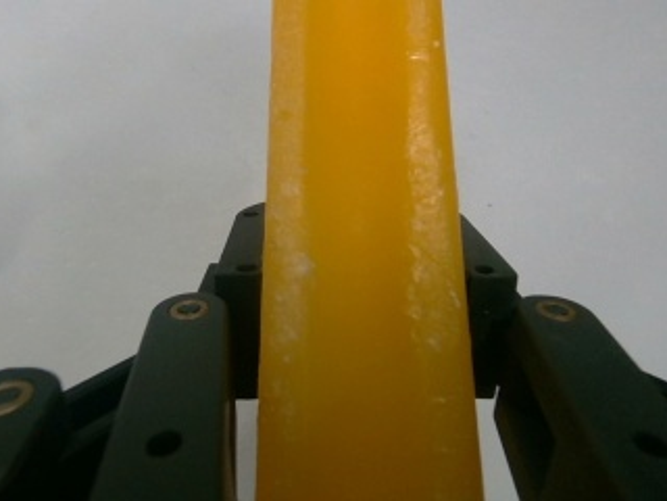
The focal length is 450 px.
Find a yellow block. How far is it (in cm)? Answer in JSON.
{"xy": [367, 418], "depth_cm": 6.7}
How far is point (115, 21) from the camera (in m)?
0.193
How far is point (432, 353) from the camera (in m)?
0.070
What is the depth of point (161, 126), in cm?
18.5
